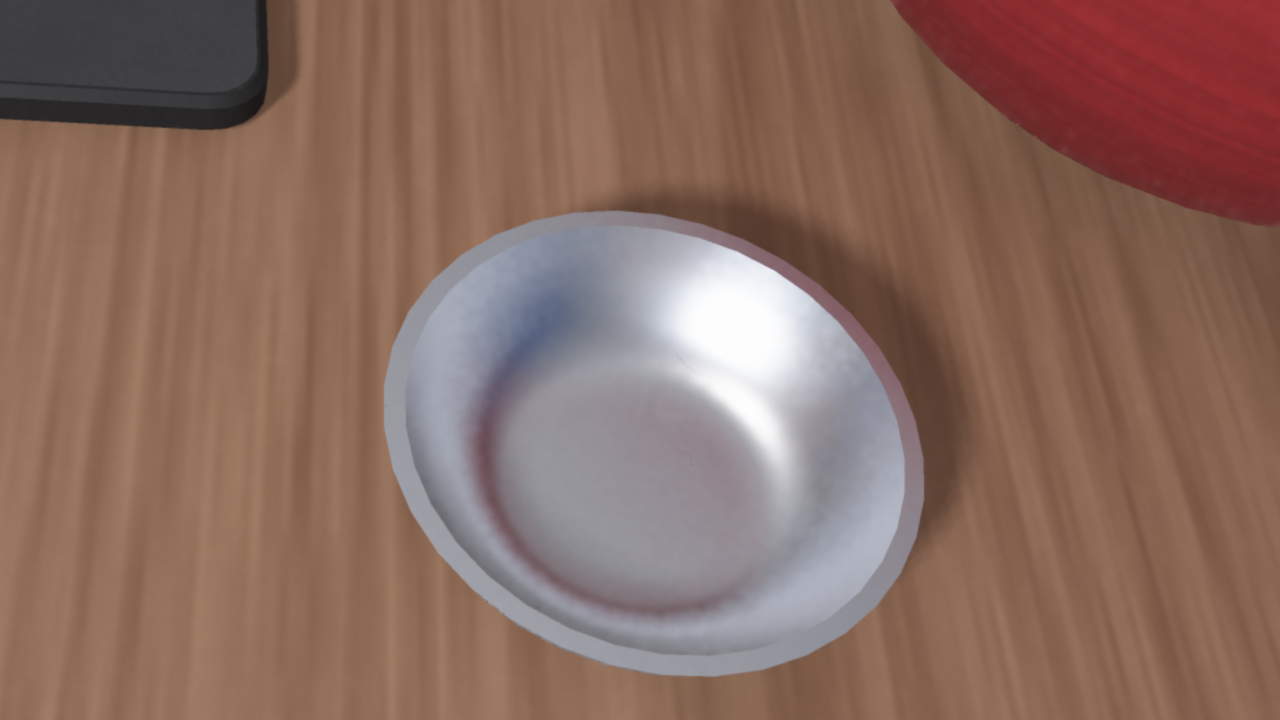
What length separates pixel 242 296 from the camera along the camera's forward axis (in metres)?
0.28

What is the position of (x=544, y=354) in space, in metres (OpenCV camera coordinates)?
(-0.015, -0.001, 0.280)

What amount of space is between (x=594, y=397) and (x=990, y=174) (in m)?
0.10

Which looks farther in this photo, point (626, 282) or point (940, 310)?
point (940, 310)

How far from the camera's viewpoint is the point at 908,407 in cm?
27.1

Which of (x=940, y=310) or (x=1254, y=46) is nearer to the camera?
(x=1254, y=46)

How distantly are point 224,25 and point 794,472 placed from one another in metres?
0.12

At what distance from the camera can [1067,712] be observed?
27.1cm

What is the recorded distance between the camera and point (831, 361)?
27.9 centimetres

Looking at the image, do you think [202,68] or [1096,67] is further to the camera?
[202,68]

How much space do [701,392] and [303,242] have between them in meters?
0.07

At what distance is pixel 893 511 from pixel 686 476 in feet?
0.11

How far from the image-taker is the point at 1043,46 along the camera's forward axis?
278mm

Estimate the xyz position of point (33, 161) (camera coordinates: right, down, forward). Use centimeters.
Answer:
(-9.6, -3.1, 28.6)

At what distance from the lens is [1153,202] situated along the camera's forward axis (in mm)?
342

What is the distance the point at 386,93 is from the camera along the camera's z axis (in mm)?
312

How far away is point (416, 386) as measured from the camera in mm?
256

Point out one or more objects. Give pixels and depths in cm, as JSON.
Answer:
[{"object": "bowl", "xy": [653, 444], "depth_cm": 27.7}]
